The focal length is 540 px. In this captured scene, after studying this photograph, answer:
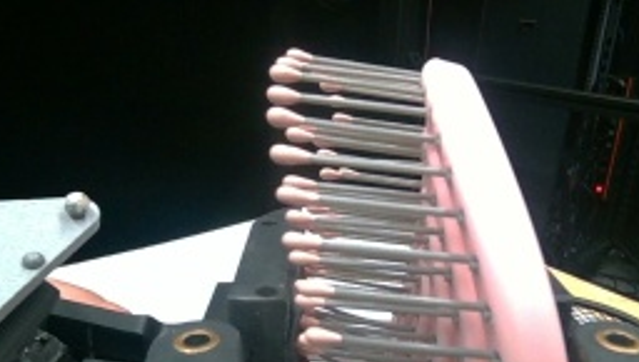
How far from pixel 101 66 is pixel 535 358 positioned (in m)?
1.172

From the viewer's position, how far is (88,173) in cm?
115.8

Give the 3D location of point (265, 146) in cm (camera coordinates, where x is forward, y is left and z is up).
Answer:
(141.7, 13.7, 8.9)

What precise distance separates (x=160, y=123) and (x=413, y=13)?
2.316 feet

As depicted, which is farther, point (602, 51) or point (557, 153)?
point (602, 51)

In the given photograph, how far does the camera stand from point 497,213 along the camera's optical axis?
74 millimetres

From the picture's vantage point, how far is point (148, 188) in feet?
4.100

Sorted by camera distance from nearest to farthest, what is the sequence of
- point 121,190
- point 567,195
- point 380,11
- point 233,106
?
1. point 121,190
2. point 233,106
3. point 380,11
4. point 567,195

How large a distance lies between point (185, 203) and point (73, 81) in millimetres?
378

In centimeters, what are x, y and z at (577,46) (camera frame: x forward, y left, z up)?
(142.4, -67.5, 35.0)

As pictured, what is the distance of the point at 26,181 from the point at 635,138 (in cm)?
182.3

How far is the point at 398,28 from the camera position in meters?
1.438

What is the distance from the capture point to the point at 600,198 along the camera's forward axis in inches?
76.26

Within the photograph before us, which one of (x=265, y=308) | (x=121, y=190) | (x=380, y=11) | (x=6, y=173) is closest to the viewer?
(x=265, y=308)

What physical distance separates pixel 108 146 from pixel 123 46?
0.210 meters

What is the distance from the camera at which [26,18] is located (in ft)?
3.310

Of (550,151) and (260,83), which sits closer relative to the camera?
(260,83)

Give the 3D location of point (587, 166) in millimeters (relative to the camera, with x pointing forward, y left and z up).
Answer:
(1902, -949, 52)

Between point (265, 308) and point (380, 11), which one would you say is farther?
point (380, 11)

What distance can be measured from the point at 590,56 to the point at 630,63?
0.133 metres

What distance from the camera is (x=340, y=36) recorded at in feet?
4.793

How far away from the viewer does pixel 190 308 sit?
17.08 inches

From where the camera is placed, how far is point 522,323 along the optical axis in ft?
0.219
